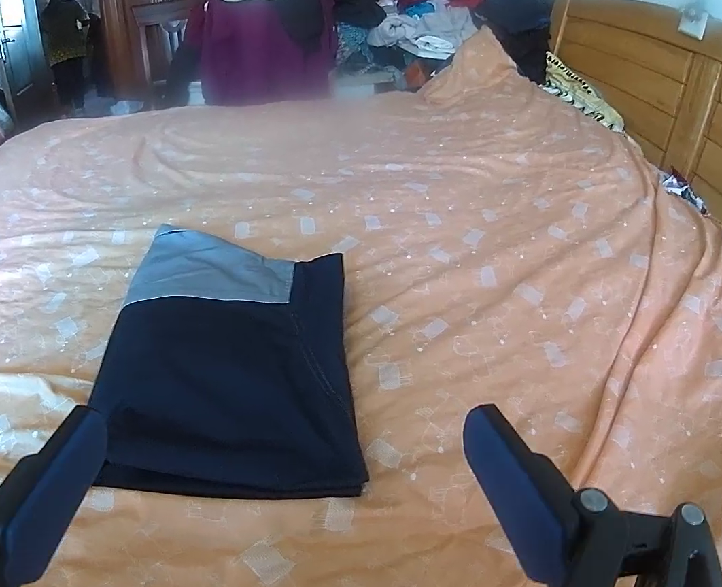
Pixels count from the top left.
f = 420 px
Give me the direct distance from pixel [279, 517] to the person seen at [66, 41]. [cm]

344.0

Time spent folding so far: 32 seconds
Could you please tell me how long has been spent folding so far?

So far, 32 seconds have been spent folding.

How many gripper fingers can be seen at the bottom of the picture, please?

Two

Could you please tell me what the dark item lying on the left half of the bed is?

A folded garment

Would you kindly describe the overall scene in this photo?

A bed covered with a patterned orange sheet fills most of the view, with a folded navy and grey garment lying on it. Two dark gripper fingers reach in from the bottom of the picture. In the background there are piles of clothes, a wooden headboard and someone or something in purple clothing near the far edge of the bed.

